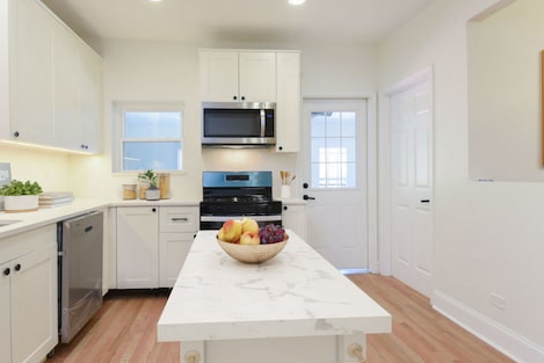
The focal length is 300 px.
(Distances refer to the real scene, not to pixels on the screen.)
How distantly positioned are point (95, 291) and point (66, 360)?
53 centimetres

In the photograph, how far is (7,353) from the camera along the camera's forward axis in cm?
133

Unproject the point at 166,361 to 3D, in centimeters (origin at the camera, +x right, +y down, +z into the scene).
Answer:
(-67, 112, 182)

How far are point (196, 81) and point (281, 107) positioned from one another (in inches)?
39.0

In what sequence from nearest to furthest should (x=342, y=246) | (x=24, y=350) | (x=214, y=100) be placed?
(x=24, y=350) < (x=214, y=100) < (x=342, y=246)

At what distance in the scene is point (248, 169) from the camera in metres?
3.33

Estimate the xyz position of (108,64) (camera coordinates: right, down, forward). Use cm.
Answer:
(-178, -126, 301)

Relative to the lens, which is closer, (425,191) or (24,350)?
(24,350)

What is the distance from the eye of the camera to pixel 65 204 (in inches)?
93.5

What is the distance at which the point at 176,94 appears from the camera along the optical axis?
3155mm

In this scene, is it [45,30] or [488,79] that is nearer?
[45,30]

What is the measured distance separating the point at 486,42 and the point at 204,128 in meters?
2.37

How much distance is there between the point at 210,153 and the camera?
325 cm

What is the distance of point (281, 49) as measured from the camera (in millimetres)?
3344

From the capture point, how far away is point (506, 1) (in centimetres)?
212

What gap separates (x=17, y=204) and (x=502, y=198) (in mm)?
3245

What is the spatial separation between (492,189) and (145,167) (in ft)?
10.1

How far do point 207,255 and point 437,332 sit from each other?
6.68 feet

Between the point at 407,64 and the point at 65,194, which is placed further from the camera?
the point at 407,64

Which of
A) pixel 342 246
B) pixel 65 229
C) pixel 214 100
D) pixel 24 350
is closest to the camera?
pixel 24 350

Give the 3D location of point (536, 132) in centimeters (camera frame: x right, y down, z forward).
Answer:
(192, -36, 243)

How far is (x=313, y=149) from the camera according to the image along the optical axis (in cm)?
354

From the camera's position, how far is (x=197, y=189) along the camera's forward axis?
10.7ft
